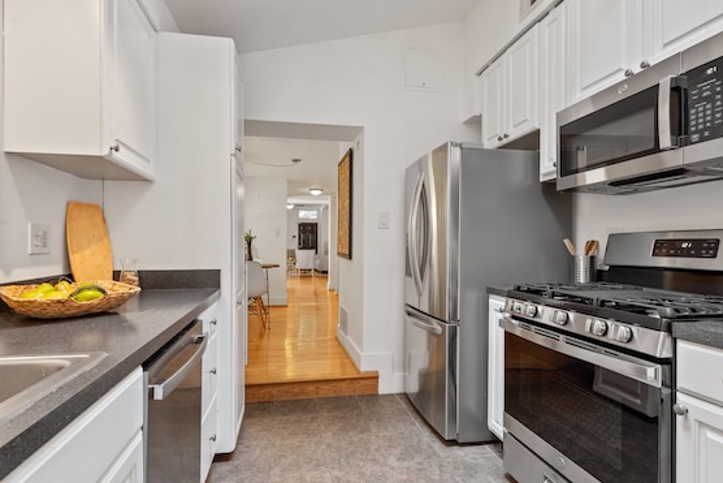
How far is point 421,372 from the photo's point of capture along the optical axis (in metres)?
2.55

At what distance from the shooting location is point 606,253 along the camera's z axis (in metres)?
2.05

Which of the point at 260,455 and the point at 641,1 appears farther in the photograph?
the point at 260,455

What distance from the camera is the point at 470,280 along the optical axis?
2208 millimetres

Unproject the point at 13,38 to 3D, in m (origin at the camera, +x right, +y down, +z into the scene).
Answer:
(-1.19, -0.69, 1.32)

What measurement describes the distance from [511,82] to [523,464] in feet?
6.92

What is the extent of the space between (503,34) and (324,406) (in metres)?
2.71

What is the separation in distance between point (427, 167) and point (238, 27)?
59.9 inches

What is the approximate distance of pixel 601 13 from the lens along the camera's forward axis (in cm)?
182

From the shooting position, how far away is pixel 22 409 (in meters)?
0.56

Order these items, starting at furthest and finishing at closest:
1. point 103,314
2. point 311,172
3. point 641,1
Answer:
point 311,172
point 641,1
point 103,314

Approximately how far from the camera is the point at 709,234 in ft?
5.25

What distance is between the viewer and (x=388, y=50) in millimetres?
3086

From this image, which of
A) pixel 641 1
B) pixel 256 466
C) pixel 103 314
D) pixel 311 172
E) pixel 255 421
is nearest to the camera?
pixel 103 314

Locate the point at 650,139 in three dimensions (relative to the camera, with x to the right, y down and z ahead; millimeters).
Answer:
(1058, -370, 1506)

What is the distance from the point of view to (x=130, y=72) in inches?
63.3

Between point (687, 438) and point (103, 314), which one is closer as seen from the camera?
point (687, 438)

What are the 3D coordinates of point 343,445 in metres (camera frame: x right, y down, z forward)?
(-0.10, 1.14, 2.17)

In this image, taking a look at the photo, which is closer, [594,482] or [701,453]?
[701,453]

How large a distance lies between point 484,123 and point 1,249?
9.05 feet

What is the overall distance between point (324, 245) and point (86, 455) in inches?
493

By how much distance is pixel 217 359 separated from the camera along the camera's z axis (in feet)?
6.28

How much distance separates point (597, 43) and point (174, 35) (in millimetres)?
1982
